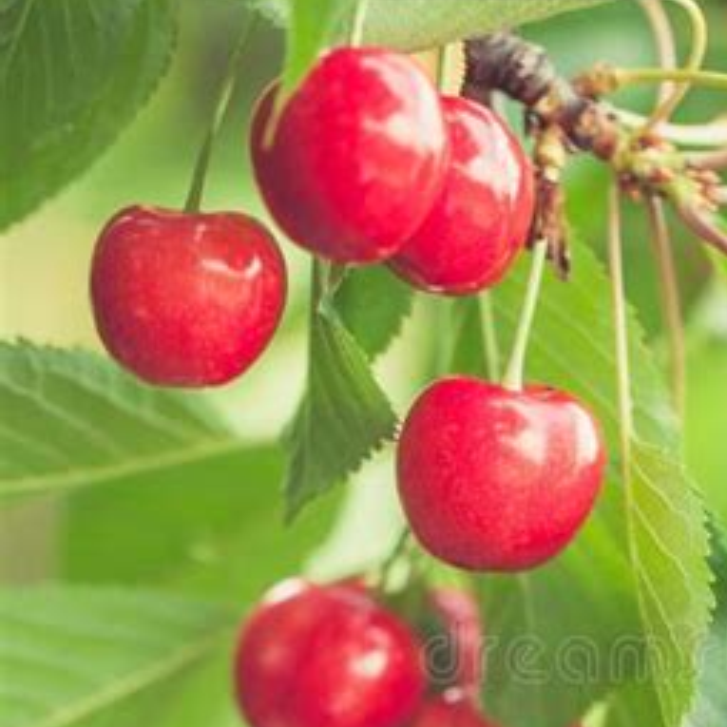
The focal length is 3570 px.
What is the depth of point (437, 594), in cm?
49.5
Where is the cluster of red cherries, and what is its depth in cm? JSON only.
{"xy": [451, 437], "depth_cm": 41.0}
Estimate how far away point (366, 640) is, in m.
0.47
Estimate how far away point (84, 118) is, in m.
0.42
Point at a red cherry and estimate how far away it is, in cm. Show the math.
Location: (352, 152)
Opposite edges: (317, 252), (389, 49)
Size in the image = sqrt((389 - 317)^2 + (252 - 49)^2) = 215 px
Physical size: about 2.3 cm
Distance from the camera = focal length * physical size / size in the image = 3570 * 2.3 / 215 = 38.2 cm
